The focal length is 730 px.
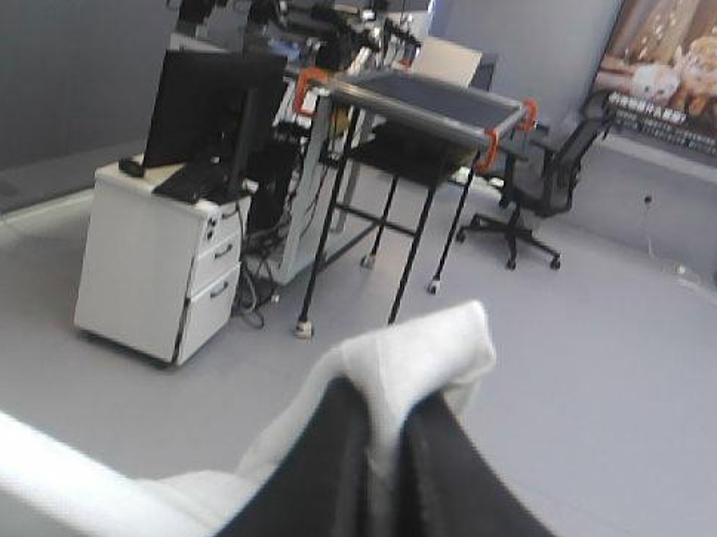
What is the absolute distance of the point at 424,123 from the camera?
2.920m

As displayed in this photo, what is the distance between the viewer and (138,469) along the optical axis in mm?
2138

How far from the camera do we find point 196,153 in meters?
2.519

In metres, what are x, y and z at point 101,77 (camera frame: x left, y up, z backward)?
(1.291, 0.963, -3.694)

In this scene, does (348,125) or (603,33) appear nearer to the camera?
(348,125)

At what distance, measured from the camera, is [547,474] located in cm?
269.3

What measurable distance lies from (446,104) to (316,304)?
3.577 feet

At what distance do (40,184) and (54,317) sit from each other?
108.9cm

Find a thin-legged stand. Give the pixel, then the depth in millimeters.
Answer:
(412,102), 3044 millimeters

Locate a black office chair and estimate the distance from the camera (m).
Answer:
(532, 200), 4.594 m

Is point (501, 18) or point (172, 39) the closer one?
point (172, 39)

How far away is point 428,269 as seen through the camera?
4.216 m

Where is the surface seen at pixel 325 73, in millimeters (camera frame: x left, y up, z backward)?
(145, 853, -3160)

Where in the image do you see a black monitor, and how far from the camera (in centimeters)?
[208, 102], 245.5 centimeters

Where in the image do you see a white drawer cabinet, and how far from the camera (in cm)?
(154,264), 250.3 cm

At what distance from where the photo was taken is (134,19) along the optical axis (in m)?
3.743

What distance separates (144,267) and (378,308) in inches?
52.38

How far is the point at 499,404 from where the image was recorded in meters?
3.055

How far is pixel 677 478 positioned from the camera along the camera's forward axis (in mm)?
2919

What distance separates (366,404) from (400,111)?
9.581 feet

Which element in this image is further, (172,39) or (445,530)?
(172,39)
